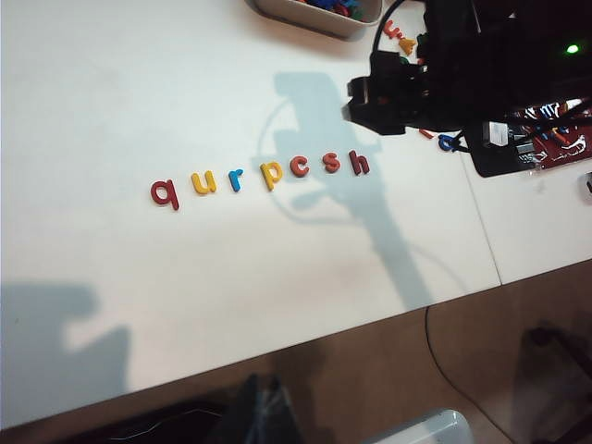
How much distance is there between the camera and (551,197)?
2.265 ft

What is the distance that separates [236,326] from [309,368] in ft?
2.839

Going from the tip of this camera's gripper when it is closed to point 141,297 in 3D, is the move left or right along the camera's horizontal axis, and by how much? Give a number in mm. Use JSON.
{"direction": "left", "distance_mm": 145}

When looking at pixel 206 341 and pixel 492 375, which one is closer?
pixel 206 341

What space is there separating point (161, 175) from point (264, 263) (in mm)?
142

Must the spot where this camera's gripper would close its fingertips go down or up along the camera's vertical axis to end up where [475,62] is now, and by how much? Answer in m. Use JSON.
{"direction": "up", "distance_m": 0.141}

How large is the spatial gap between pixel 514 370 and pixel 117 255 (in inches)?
62.25

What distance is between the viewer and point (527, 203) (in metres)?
0.662

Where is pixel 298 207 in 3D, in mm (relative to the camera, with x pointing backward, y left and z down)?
(-494, 7, -18)

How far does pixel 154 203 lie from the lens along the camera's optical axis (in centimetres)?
42.7

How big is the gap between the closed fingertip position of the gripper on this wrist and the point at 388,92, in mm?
254

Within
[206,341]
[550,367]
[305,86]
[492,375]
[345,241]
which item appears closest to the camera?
[206,341]

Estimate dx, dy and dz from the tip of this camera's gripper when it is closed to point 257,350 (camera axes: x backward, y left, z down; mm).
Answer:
(-337, 38, 92)

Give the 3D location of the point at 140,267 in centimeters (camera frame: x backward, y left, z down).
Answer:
(-40.6, 15.8, 4.3)

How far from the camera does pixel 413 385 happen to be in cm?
135.9

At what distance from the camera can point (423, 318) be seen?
4.730 ft

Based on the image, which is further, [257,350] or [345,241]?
[345,241]

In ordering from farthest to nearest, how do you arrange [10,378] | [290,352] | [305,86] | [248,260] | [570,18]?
1. [290,352]
2. [305,86]
3. [248,260]
4. [10,378]
5. [570,18]

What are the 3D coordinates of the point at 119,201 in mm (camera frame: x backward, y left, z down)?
(-414, 181, -22)

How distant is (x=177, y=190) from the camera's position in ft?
1.444

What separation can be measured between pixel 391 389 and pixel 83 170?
1185 millimetres

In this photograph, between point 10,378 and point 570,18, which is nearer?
point 570,18

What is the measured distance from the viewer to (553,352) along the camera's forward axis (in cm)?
166.0

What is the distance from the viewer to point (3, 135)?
1.270 feet

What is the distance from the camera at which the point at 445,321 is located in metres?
1.478

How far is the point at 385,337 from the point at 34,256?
45.63 inches

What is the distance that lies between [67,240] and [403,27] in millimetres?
555
